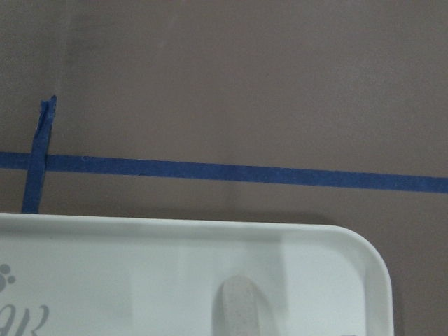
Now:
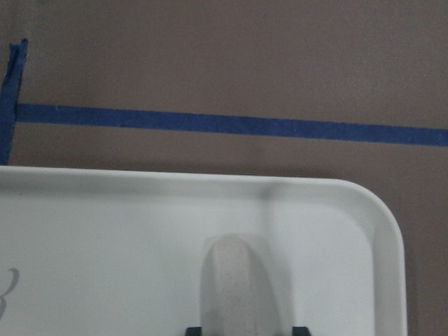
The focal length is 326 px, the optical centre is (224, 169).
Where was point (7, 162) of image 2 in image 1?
[38, 209]
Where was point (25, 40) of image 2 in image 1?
[54, 96]
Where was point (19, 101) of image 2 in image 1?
[49, 152]
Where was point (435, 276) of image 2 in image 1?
[421, 310]
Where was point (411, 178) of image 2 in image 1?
[398, 221]
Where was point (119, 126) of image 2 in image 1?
[138, 175]
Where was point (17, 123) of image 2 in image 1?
[47, 172]
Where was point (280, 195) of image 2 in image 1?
[282, 238]
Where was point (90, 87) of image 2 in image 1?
[112, 139]
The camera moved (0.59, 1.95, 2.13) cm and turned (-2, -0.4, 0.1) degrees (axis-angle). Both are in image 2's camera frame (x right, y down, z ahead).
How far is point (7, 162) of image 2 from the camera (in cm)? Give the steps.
In image 1: (38, 209)
Lens distortion: small
Corrected for the turn = (38, 209) rotated by (2, 0.4, -0.1) degrees = (42, 198)
Shift in y = 198 − 162 = 36 px
Pixels from centre = 198 − 169 = 29 px
Depth = (focal length × move down − pixels from centre × move ahead) ÷ shift = (326 × 1.95 − 29 × 2.13) ÷ 36 = (635.7 − 61.77) ÷ 36 = 573.93 ÷ 36 = 15.9 cm
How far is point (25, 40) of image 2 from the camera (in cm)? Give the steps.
In image 1: (54, 96)
Lens distortion: small
Corrected for the turn = (54, 96) rotated by (2, 0.4, -0.1) degrees = (55, 85)
Shift in y = 85 − 40 = 45 px
Pixels from centre = 85 − 169 = -84 px
Depth = (focal length × move down − pixels from centre × move ahead) ÷ shift = (326 × 1.95 − (-84) × 2.13) ÷ 45 = (635.7 − (-178.92)) ÷ 45 = 814.62 ÷ 45 = 18.1 cm
